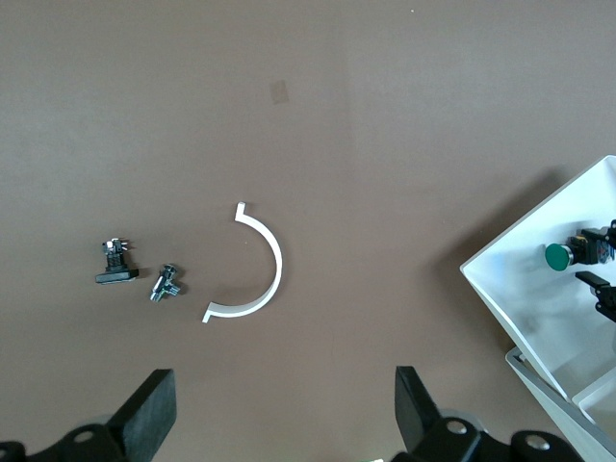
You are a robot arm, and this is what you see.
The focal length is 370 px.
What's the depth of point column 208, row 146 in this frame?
54.2 cm
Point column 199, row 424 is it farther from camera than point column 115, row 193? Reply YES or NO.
YES
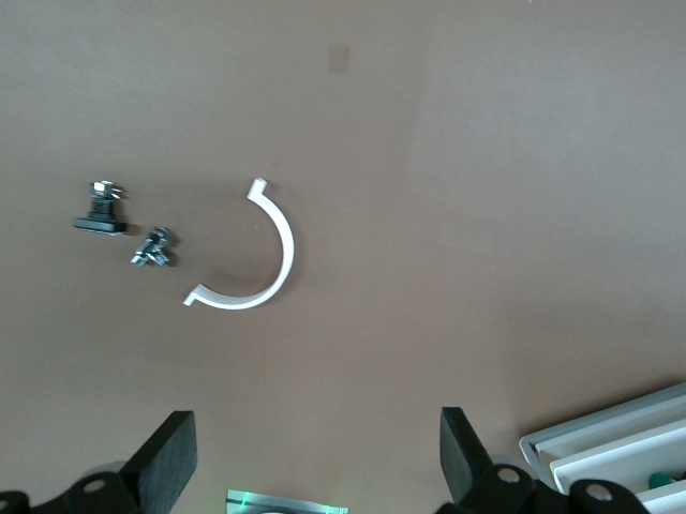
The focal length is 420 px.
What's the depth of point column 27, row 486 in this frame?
67.8 cm
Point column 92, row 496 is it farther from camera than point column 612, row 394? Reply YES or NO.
NO
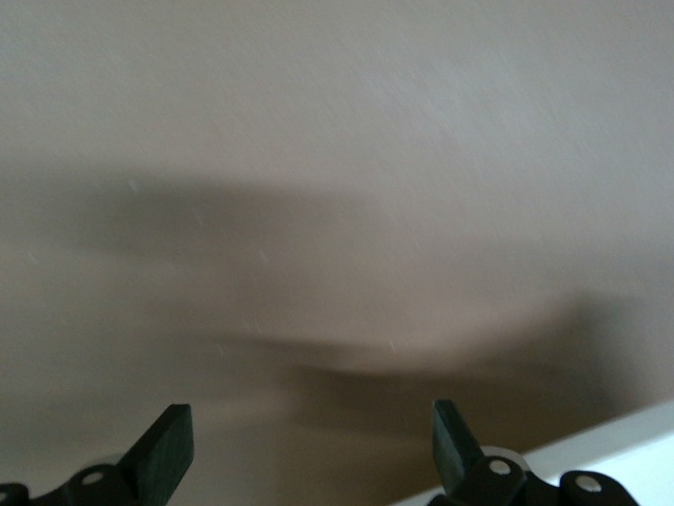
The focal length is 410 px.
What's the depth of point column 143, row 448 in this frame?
11.8 cm
